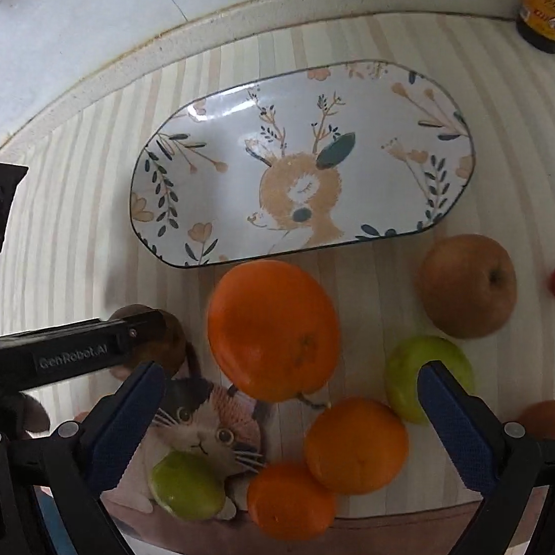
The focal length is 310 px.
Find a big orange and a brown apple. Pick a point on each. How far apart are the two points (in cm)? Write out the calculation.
Big orange: at (273, 326), depth ≈ 15.7 cm
Brown apple: at (464, 279), depth ≈ 14.5 cm
Offset across the image ≈ 10.2 cm
Depth offset = 15.7 − 14.5 = 1.2 cm
Total distance = √(offset across the image² + depth offset²) = √(10.2² + 1.2²) = 10.3 cm
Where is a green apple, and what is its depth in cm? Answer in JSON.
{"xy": [184, 484], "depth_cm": 17.7}
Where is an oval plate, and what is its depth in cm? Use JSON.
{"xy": [361, 151], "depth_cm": 22.1}
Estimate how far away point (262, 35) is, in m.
0.28
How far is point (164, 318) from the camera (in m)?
0.20
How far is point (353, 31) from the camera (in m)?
0.25
